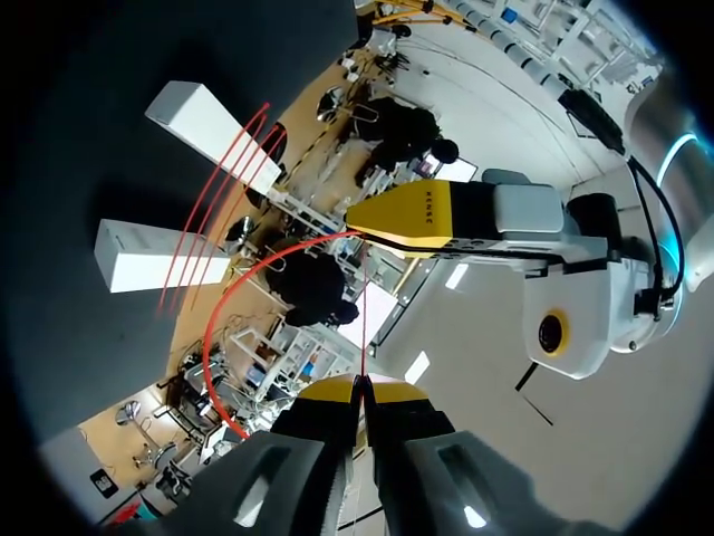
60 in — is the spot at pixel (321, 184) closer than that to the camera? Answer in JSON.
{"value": false}
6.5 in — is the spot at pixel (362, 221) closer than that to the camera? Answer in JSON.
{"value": true}
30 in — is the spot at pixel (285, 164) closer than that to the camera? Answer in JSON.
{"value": false}
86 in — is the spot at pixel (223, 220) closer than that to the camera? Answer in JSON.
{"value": true}
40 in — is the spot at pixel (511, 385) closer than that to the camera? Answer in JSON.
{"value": false}
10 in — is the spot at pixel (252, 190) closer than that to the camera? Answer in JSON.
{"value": false}
